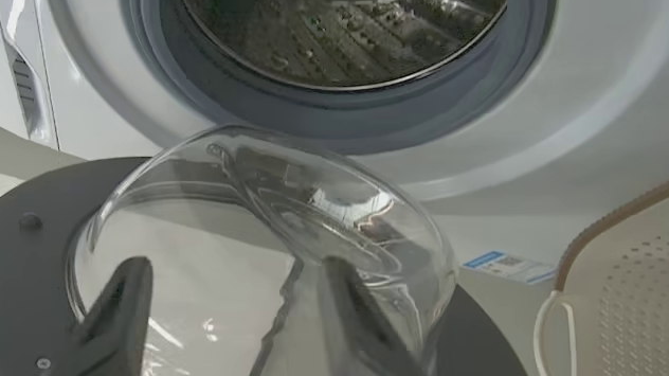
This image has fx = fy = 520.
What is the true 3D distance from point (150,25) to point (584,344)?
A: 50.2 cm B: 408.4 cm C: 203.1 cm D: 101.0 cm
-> A: 50.2 cm
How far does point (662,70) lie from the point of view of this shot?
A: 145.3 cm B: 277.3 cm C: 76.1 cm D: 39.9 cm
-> D: 39.9 cm
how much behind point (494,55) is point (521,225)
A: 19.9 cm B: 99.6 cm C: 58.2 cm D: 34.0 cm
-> A: 19.9 cm
